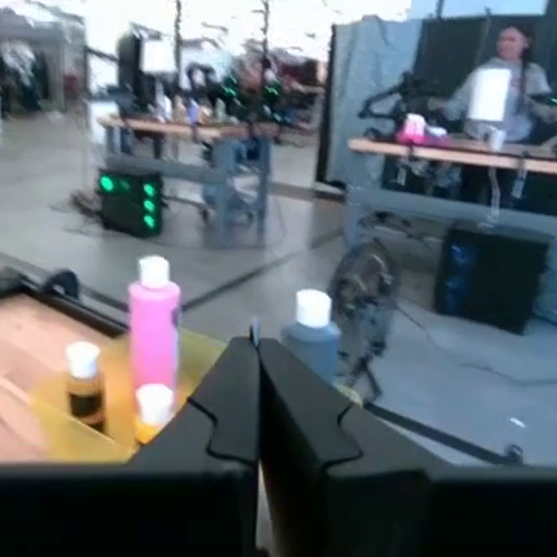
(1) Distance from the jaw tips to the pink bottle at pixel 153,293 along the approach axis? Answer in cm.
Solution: 35.2 cm
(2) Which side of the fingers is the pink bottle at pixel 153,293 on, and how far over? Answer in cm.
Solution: left: 6.7 cm
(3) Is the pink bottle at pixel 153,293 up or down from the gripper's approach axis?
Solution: down
